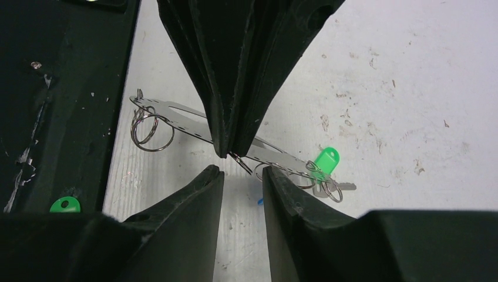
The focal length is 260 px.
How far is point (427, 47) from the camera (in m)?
0.410
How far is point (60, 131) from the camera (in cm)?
23.0
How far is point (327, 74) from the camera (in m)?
0.335
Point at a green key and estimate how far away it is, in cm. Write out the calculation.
Position in the image: (66, 205)
Endpoints: (52, 204), (79, 204)
Apparent span = 79 - 52 = 27 px
Actual span ≈ 2.1 cm
Depth = focal length * actual span / apparent span = 260 * 2.1 / 27 = 20.2 cm
